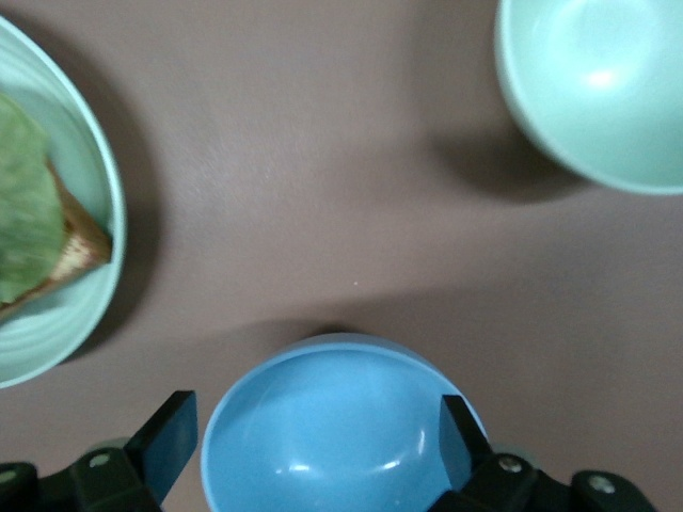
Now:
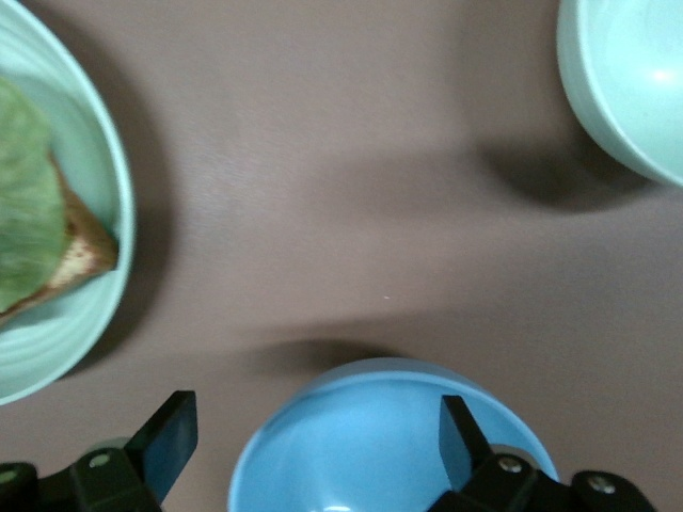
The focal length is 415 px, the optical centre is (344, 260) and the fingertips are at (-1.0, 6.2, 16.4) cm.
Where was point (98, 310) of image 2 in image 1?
[95, 300]
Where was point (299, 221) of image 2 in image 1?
[275, 215]
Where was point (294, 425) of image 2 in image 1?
[260, 392]
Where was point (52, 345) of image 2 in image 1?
[55, 332]
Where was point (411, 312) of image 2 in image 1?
[378, 295]
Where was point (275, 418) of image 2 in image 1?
[242, 386]
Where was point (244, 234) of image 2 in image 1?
[226, 228]
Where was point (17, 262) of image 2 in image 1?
[21, 258]
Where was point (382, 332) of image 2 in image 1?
[353, 313]
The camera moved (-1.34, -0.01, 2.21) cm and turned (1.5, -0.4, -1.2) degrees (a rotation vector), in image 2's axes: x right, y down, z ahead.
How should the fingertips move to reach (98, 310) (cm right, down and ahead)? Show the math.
Same point in image 1: (95, 300)
Lens distortion: small
Corrected for the turn = (95, 300) rotated by (-1.5, 0.4, 1.2) degrees = (97, 306)
Shift in y = 306 - 310 = -4 px, too small to triangulate
Depth: about 19.2 cm
Right of the camera = (x - centre x) * depth / focal length = (98 - 344) * 19.2 / 415 = -11.4 cm
Down from the camera = (y - centre y) * depth / focal length = (310 - 260) * 19.2 / 415 = 2.3 cm
Offset = (right, down, depth) - fingertips = (-11.4, 2.3, 19.2) - (-1.0, 6.2, 16.4) = (-10.4, -3.9, 2.8) cm
Between the fingers? no
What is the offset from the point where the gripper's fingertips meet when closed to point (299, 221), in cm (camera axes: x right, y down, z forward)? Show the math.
Same point in image 1: (275, 215)
Lens distortion: small
Corrected for the turn = (275, 215) rotated by (-1.5, 0.4, 1.2) degrees = (279, 225)
Shift in x = 279 - 299 = -20 px
Pixels from centre = 279 - 344 = -65 px
Depth = (focal length * move right - pixels from centre * move ahead) / shift = (415 * (-1.34) - (-65) * 2.21) / (-20) = (-556.1 - (-143.65)) / (-20) = -412.45 / (-20) = 20.6 cm
Right of the camera = (x - centre x) * depth / focal length = (299 - 344) * 20.6 / 415 = -2.2 cm
Down from the camera = (y - centre y) * depth / focal length = (221 - 260) * 20.6 / 415 = -1.9 cm
Offset = (right, down, depth) - fingertips = (-2.2, -1.9, 20.6) - (-1.0, 6.2, 16.4) = (-1.2, -8.1, 4.2) cm
Between the fingers? no
